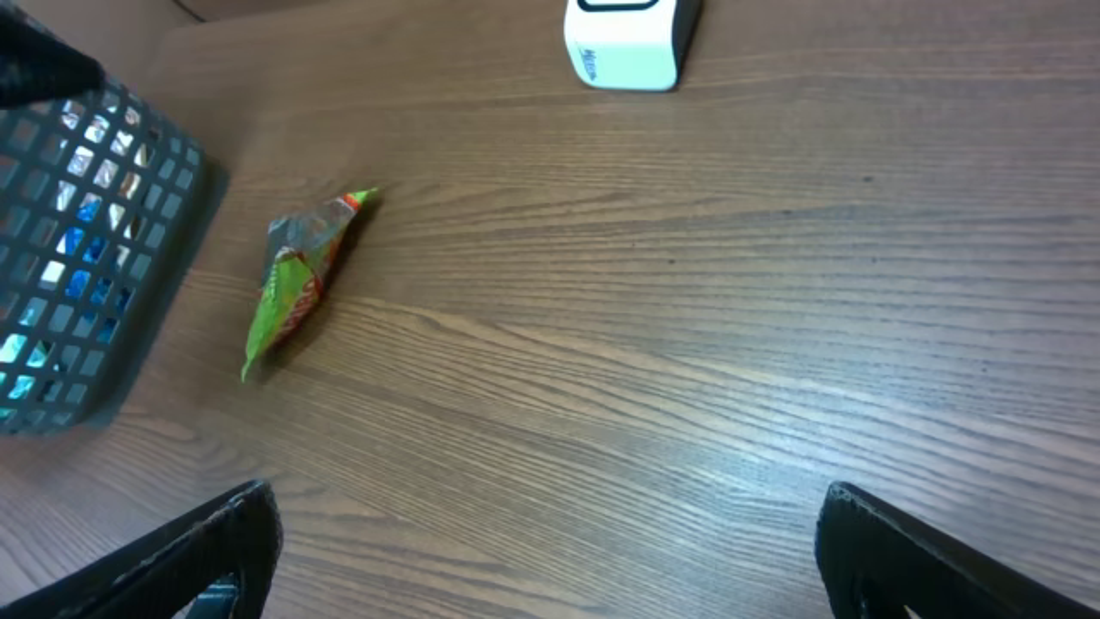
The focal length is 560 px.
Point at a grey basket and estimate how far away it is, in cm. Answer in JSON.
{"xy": [109, 200], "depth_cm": 55.0}
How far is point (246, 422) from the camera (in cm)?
52.4
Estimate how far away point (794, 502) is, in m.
0.320
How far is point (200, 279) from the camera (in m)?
0.630
